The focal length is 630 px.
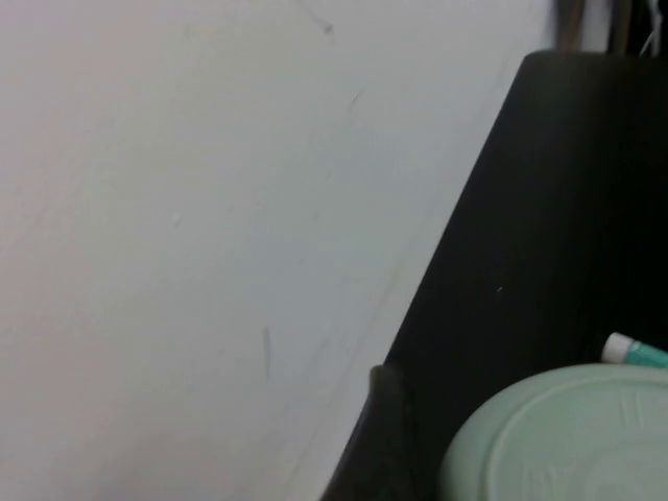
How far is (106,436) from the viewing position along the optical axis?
0.215 meters

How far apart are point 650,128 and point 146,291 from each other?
469mm

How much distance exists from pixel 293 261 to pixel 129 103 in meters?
0.119

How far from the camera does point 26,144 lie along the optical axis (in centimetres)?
17.1

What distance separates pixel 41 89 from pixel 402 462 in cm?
14.3

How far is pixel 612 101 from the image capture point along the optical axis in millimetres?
550

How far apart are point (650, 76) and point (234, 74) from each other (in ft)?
1.513

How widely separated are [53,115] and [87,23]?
0.028 meters

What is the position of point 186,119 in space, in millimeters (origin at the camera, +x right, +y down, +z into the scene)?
(-51, -47, 216)

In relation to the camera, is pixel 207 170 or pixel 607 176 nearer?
pixel 207 170

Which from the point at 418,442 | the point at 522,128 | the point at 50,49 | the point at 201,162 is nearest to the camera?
the point at 50,49

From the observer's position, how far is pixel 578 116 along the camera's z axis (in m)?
0.545

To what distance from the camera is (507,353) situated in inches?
17.69

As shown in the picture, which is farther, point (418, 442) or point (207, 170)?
point (418, 442)

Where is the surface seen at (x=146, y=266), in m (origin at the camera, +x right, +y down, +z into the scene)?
(-0.064, 0.003, 0.214)

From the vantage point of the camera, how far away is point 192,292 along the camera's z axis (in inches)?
9.31

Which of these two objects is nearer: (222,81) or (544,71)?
(222,81)

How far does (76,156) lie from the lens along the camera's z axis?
0.603 feet

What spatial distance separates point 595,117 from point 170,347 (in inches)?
17.52

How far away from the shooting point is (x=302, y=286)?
307 millimetres

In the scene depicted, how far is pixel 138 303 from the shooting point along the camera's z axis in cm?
21.5

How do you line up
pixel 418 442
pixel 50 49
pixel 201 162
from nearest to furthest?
1. pixel 50 49
2. pixel 201 162
3. pixel 418 442

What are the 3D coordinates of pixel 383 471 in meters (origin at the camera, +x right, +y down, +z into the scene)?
(0.006, 0.027, 0.080)
